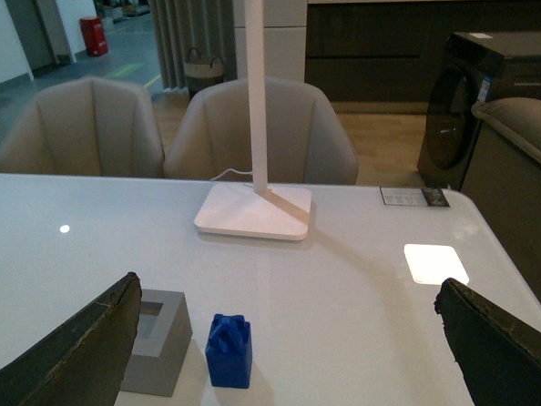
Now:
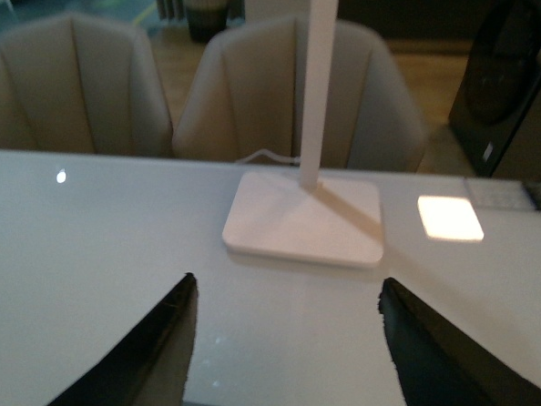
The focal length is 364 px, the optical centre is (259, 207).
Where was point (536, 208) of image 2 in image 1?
[428, 205]
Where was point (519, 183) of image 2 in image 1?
[419, 190]
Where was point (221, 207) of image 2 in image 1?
[196, 207]
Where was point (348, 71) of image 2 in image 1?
[298, 115]
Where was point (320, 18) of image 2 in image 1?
[253, 72]
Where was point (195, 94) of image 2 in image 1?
[182, 131]
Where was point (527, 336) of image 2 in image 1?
[401, 278]
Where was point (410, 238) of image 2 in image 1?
[332, 224]
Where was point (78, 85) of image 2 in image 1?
[93, 127]
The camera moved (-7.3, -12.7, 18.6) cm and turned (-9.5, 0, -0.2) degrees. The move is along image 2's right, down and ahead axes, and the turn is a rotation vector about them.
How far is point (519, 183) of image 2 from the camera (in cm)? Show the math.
Same point in image 1: (419, 190)
Lens distortion: small
With the camera's turn undone = (419, 190) rotated by (9.5, 0, 0.2) degrees = (423, 129)
Disparity in x = 423 - 519 = -96 px
Pixels from centre = 423 - 259 = 164 px
Depth = (focal length × move right - pixels from centre × move ahead) / disparity = (364 × (-7.3) - 164 × 18.6) / (-96) = (-2657.2 - 3050.4) / (-96) = -5707.6 / (-96) = 59.5 cm
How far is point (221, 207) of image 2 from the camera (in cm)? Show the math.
Same point in image 1: (196, 207)
Lens distortion: small
With the camera's turn undone = (196, 207) rotated by (9.5, 0, 0.2) degrees = (195, 146)
Disparity in y = 146 - 207 = -61 px
Pixels from centre = 146 - 207 = -61 px
Depth = (focal length × move down - pixels from centre × move ahead) / disparity = (364 × (-12.7) - (-61) × 18.6) / (-61) = (-4622.8 - (-1134.6)) / (-61) = -3488.2 / (-61) = 57.2 cm
